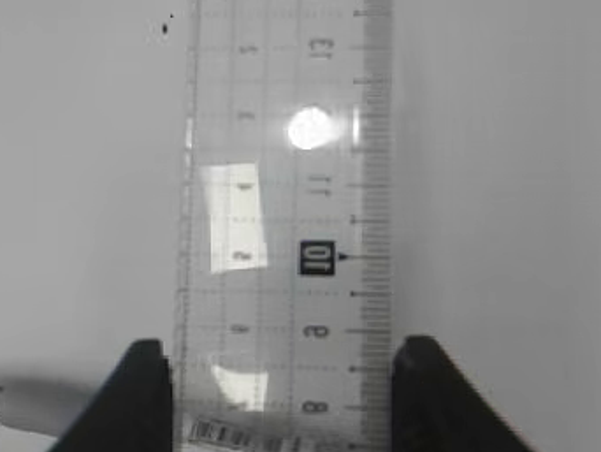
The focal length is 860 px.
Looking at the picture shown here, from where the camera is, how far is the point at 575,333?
0.199m

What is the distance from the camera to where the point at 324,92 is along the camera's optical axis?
12.3 cm

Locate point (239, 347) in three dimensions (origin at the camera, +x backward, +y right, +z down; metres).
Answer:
(-0.118, -0.008, 0.016)

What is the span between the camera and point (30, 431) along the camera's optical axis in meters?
0.206

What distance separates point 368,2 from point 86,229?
113 millimetres

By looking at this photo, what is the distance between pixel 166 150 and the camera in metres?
0.210

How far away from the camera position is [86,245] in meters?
0.212

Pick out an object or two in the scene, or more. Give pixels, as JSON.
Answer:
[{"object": "clear ruler", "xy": [290, 58]}]

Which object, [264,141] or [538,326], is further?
[538,326]

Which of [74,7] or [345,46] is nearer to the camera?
[345,46]

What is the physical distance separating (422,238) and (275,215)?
0.291 feet

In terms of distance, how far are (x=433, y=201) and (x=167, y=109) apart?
6.8 cm

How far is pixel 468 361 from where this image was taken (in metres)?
0.202

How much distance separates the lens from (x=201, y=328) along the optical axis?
0.119 m

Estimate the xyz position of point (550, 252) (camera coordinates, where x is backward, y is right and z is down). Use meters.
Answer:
(-0.200, 0.057, 0.006)

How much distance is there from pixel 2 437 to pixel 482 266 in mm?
123

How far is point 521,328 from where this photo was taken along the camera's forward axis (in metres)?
0.200
